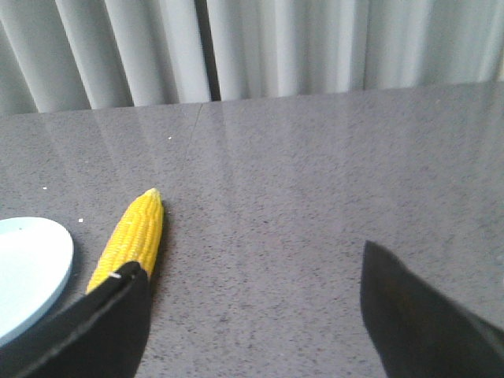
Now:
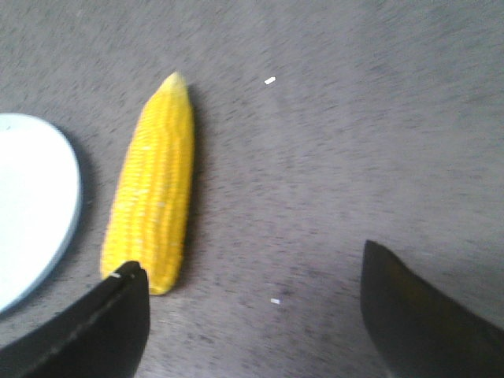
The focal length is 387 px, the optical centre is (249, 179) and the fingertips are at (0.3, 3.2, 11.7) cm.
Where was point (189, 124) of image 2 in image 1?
[160, 215]
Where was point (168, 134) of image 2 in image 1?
[146, 216]
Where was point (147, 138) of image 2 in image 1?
[131, 217]
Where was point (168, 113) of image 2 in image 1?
[147, 205]
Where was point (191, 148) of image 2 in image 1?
[160, 230]
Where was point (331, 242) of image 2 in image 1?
[257, 286]
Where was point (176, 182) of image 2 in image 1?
[147, 244]
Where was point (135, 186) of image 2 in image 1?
[118, 243]
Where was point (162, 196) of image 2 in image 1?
[137, 250]
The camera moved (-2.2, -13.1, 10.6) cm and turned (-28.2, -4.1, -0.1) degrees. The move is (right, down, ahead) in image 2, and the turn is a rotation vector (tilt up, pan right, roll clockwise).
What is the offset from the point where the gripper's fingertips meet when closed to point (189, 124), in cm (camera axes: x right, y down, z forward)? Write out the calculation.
In image 1: (160, 215)
Lens distortion: small
With the camera's turn undone = (160, 215) rotated by (28.2, 4.1, 0.1) degrees = (183, 16)
Parallax in y = 16 - 124 = -108 px
Pixels from centre = 16 - 179 = -163 px
Depth = (focal length * move down - pixels from centre * move ahead) / parallax = (387 * (-13.1) - (-163) * 10.6) / (-108) = (-5069.7 - (-1727.8)) / (-108) = -3341.9 / (-108) = 30.9 cm
Right of the camera = (x - centre x) * depth / focal length = (189 - 249) * 30.9 / 387 = -4.8 cm
Down from the camera = (y - centre y) * depth / focal length = (124 - 179) * 30.9 / 387 = -4.4 cm
From the fingertips = (right, down, depth) - fingertips = (-4.8, -4.4, 30.9) - (0.3, 3.2, 11.7) = (-5.1, -7.6, 19.2) cm
Is that point where the fingertips would close? no
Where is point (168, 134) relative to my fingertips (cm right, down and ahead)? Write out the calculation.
In image 1: (146, 216)
Lens distortion: small
With the camera's turn undone = (146, 216) rotated by (28.2, 4.1, 0.1) degrees = (169, 18)
Parallax in y = 18 - 134 = -116 px
Pixels from centre = 18 - 179 = -161 px
Depth = (focal length * move down - pixels from centre * move ahead) / parallax = (387 * (-13.1) - (-161) * 10.6) / (-116) = (-5069.7 - (-1706.6)) / (-116) = -3363.1 / (-116) = 29.0 cm
Right of the camera = (x - centre x) * depth / focal length = (168 - 249) * 29.0 / 387 = -6.1 cm
Down from the camera = (y - centre y) * depth / focal length = (134 - 179) * 29.0 / 387 = -3.4 cm
From the fingertips = (right, down, depth) - fingertips = (-6.1, -3.4, 29.0) - (0.3, 3.2, 11.7) = (-6.4, -6.6, 17.3) cm
Is that point where the fingertips would close? no
